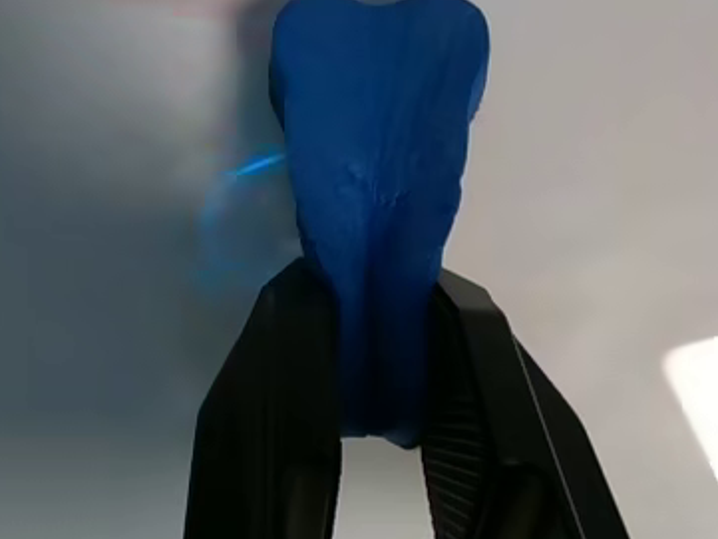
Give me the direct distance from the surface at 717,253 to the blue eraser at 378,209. The surface at 717,253 and the blue eraser at 378,209 sit about 91 millimetres from each other.
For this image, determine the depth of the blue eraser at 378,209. Seen from the camera, the blue eraser at 378,209 lies at a depth of 118 millimetres.
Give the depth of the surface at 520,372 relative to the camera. From the lens, the surface at 520,372 is about 101 millimetres away.
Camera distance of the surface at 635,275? Measured from the camera, the surface at 635,275 is 169 millimetres away.
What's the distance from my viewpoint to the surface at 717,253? The scene depth at the surface at 717,253 is 170 millimetres.
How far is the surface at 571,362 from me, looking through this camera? The surface at 571,362 lies at roughly 169 millimetres from the camera.
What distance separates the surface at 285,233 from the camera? From where the picture was taken, the surface at 285,233 is about 158 millimetres away.
